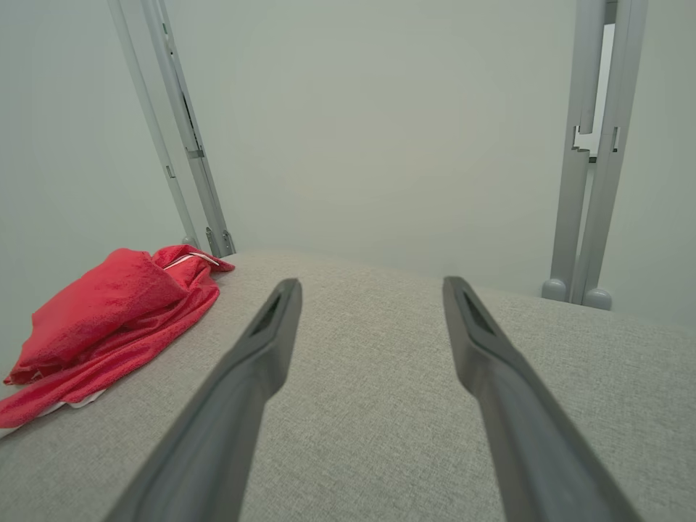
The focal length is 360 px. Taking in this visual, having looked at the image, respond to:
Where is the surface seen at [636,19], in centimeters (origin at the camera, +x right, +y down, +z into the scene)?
(37.5, -31.4, 43.5)

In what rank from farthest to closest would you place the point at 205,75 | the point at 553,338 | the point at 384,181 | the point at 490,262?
the point at 205,75 → the point at 384,181 → the point at 490,262 → the point at 553,338

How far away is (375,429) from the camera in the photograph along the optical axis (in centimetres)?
24.8

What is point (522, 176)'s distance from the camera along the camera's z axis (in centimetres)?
60.3

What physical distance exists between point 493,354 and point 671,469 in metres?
0.210

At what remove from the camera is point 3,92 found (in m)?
0.765

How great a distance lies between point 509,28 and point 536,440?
2.118 feet

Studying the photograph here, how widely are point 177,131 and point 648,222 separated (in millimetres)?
1160

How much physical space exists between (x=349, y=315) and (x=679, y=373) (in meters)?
0.280

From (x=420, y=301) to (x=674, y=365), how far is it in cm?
22.1

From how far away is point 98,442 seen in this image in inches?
11.11

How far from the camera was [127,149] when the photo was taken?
983 mm

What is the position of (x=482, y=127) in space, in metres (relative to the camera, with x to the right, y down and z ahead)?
(0.235, -0.230, 0.611)

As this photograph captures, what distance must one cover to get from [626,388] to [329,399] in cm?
21.6

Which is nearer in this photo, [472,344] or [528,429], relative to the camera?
[528,429]

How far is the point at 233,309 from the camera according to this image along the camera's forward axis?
1.413 ft

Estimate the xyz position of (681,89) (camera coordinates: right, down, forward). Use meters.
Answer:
(0.434, -0.223, 0.434)

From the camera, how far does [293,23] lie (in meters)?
0.753

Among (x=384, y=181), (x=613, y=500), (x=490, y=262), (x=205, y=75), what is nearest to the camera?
(x=613, y=500)

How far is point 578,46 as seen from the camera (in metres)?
0.489

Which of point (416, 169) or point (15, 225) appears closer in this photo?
point (416, 169)

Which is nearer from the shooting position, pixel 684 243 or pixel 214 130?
pixel 684 243

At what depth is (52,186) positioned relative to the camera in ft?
2.839
